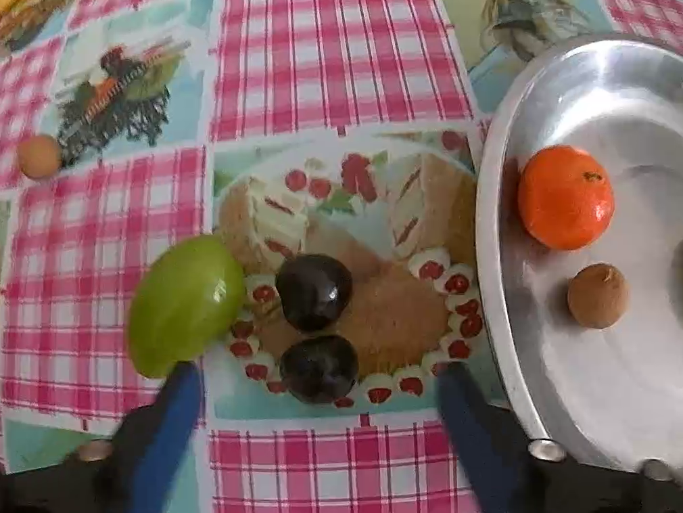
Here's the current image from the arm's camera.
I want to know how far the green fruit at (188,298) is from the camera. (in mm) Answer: Approximately 131 mm
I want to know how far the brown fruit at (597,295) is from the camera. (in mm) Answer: Approximately 126 mm
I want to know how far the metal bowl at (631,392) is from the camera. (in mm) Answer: Approximately 130 mm
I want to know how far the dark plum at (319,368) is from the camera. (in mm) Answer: Approximately 130 mm
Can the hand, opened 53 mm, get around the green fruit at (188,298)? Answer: Yes
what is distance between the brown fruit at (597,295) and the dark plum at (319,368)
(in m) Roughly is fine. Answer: Approximately 0.10 m
